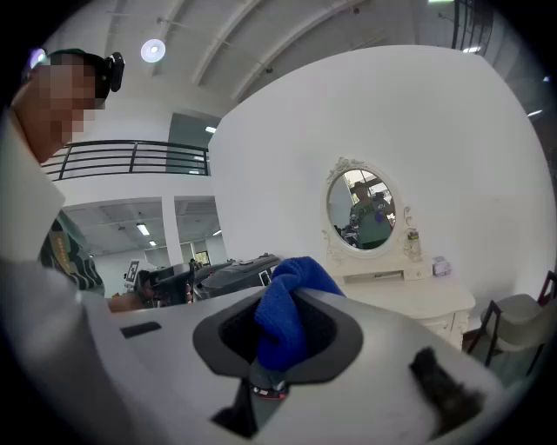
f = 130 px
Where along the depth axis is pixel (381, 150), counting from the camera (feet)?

2.2

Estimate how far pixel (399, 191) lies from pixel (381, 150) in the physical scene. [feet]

1.0

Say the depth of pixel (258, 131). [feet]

4.7

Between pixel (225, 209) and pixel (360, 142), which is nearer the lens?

pixel (360, 142)

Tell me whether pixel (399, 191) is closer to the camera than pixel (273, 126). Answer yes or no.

yes

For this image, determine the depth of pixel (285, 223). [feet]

4.2

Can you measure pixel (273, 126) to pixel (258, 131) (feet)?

0.8

